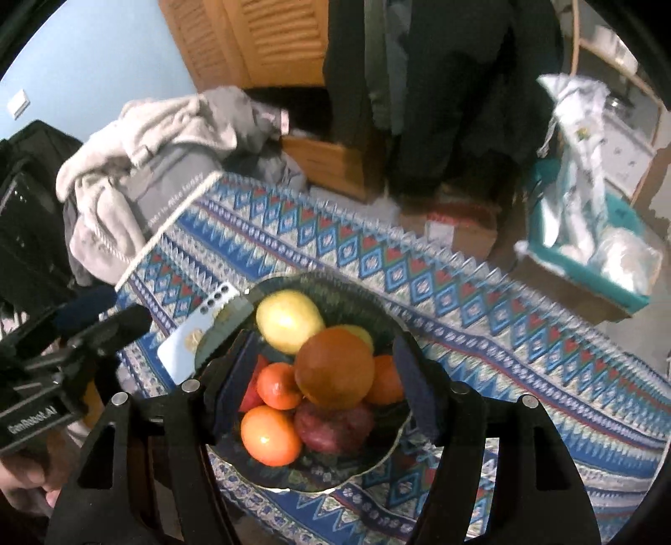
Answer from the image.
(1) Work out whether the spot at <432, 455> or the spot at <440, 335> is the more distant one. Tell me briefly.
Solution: The spot at <440, 335> is farther.
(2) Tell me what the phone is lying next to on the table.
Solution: The bowl of fruit.
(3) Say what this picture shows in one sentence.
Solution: A black gripper is held over a dark bowl of mixed fruit on a table with a blue patterned cloth.
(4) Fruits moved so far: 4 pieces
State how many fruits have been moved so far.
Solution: 4 pieces of fruit have been moved so far.
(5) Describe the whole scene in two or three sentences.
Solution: A table covered with a blue geometric-patterned cloth holds a dark bowl of fruit and a light-coloured phone, with black gripper parts in the foreground. Grey and beige clothes are piled at the far left of the table. Behind it are a louvred wooden door, dark hanging clothes, a cardboard box and a teal bin with plastic bags.
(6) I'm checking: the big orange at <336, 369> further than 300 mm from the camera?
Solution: No
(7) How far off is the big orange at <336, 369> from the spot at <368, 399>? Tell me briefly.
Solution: Looks like 61 mm.
